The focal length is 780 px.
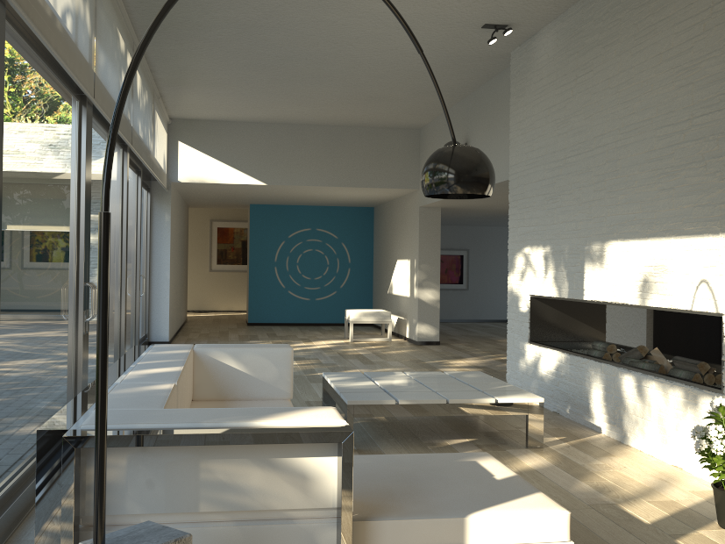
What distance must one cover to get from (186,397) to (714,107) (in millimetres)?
3040

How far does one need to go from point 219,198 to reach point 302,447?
36.4 ft

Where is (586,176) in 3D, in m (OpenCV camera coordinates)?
(1.58, -0.67, 5.51)

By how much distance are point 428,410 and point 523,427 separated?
3.46 ft

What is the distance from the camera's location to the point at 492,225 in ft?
50.4

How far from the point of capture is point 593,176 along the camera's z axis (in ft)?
17.8

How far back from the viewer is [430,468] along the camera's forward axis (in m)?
2.83

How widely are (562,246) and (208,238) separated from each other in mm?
12757

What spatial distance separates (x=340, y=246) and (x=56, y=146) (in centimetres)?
1032

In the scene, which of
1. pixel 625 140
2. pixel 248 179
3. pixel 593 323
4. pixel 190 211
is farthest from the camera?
pixel 190 211

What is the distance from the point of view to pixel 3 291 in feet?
10.2

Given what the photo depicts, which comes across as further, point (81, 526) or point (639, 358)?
point (639, 358)

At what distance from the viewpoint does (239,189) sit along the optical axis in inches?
448

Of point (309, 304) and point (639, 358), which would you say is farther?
point (309, 304)

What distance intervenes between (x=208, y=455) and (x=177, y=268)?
10118 mm

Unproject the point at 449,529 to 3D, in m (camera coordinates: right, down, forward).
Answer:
(0.25, 0.76, 2.30)

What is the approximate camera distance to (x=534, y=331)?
6549 millimetres

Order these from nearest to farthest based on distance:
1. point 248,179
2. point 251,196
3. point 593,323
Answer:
point 593,323 < point 248,179 < point 251,196

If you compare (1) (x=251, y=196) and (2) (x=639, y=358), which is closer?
(2) (x=639, y=358)

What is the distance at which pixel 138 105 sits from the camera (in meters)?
6.99

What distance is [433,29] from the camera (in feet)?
20.9

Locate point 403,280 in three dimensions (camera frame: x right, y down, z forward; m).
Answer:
(0.63, 0.13, 11.89)

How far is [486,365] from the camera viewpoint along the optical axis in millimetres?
8843
